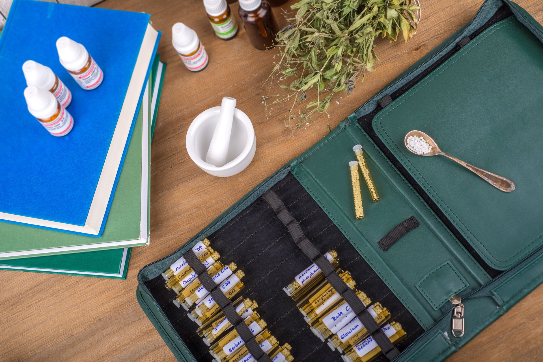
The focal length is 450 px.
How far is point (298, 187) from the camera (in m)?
0.53
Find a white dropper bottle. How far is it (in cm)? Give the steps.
Location: (79, 63)
Opposite edges: (58, 38), (97, 87)
Apparent size = sqrt((97 - 58)^2 + (87 - 38)^2) = 63 px
Physical size: about 6.9 cm
Depth = focal length * physical size / apparent size = 450 * 6.9 / 63 = 49.3 cm
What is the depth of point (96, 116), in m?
0.53
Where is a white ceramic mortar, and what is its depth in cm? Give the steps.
Location: (236, 145)
Opposite edges: (187, 132), (254, 152)
Apparent size = sqrt((254 - 187)^2 + (152 - 132)^2) = 70 px
Physical size: about 8.1 cm
Depth = focal length * physical size / apparent size = 450 * 8.1 / 70 = 52.1 cm
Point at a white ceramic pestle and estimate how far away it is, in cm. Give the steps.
Location: (221, 133)
Opposite edges: (214, 165), (230, 97)
Apparent size = sqrt((230 - 214)^2 + (165 - 97)^2) = 70 px
Physical size: about 7.8 cm
Depth = focal length * physical size / apparent size = 450 * 7.8 / 70 = 50.1 cm
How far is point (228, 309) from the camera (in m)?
0.50
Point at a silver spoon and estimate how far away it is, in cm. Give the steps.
Location: (477, 170)
Opposite edges: (405, 135), (514, 189)
Apparent size = sqrt((514 - 405)^2 + (189 - 135)^2) = 122 px
Physical size: about 12.9 cm
Depth = focal length * physical size / apparent size = 450 * 12.9 / 122 = 47.6 cm
